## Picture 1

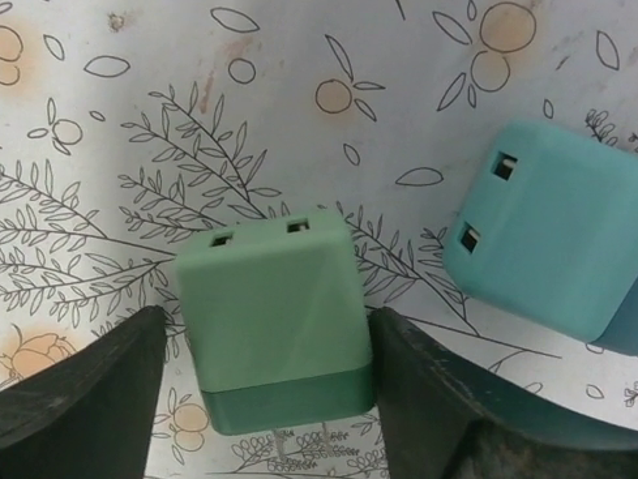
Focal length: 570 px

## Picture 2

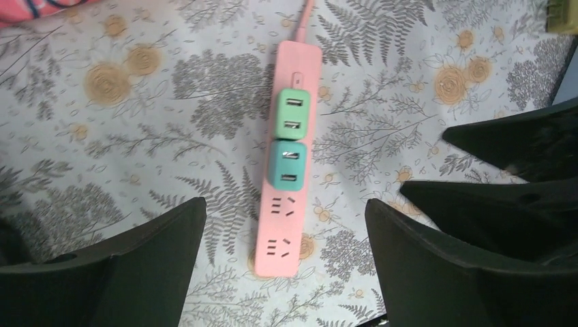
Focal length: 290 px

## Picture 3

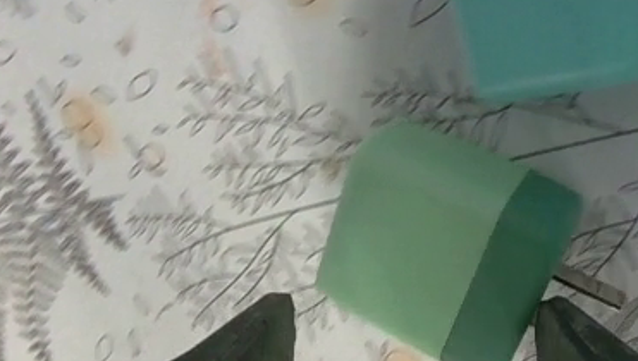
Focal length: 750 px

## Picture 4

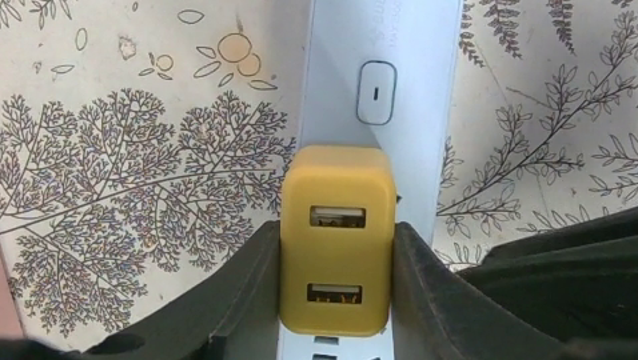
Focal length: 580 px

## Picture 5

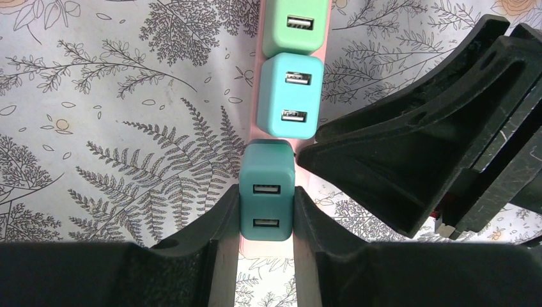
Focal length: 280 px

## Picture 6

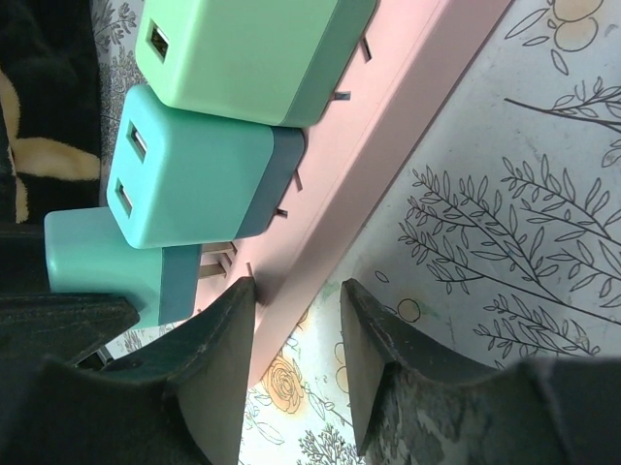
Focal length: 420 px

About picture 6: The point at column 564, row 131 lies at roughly 10 cm from the camera.
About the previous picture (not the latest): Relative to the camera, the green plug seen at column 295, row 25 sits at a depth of 13 cm.
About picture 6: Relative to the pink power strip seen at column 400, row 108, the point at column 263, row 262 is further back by 4 cm.
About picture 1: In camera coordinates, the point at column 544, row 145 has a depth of 12 cm.
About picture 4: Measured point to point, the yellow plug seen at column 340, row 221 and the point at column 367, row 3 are 7 cm apart.
